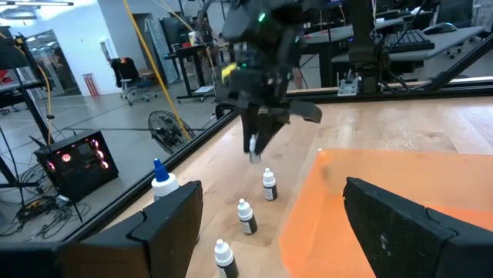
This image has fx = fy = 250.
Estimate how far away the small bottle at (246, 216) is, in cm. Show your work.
True size ≈ 4.4 cm
Edge pixels: (242, 199), (250, 233)
Size in the image = sqrt((250 - 242)^2 + (233 - 199)^2) = 35 px
Distance from the camera = focal length * true size / size in the image = 250 * 4.4 / 35 = 31.4 cm
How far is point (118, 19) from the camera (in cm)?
508.3
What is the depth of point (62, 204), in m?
2.02
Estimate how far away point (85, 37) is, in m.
5.04
